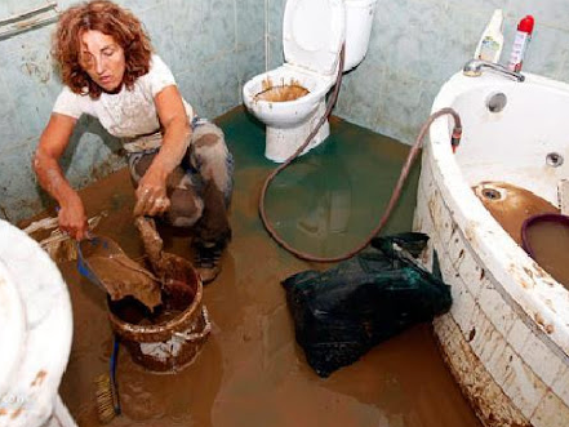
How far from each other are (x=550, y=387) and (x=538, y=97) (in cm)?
126

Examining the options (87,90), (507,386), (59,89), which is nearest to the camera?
(507,386)

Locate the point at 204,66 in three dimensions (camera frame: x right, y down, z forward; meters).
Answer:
(-0.44, -0.81, 2.48)

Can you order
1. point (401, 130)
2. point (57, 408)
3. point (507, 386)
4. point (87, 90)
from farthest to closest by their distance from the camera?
point (401, 130), point (87, 90), point (507, 386), point (57, 408)

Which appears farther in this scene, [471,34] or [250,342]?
[471,34]

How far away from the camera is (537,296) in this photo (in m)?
1.06

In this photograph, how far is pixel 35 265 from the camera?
79 centimetres

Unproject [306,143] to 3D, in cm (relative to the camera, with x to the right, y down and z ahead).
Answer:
(11, -36, 235)

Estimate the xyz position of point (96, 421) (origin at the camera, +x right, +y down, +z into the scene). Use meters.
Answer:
(-0.57, 0.63, 1.37)

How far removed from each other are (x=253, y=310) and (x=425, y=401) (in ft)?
2.11

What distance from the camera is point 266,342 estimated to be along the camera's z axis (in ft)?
5.26

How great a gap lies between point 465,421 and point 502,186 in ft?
3.41

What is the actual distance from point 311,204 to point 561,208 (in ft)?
3.30

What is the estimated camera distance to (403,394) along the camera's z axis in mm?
1482

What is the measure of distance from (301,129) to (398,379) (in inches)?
51.1

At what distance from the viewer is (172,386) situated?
1.47 m

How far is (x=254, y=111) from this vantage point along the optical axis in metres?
2.13

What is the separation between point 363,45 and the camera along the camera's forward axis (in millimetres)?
2324

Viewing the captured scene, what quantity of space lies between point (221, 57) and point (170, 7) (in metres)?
0.46

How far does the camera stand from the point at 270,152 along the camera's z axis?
2.39 metres

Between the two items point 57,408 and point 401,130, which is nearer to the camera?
point 57,408

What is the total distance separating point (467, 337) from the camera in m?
1.37
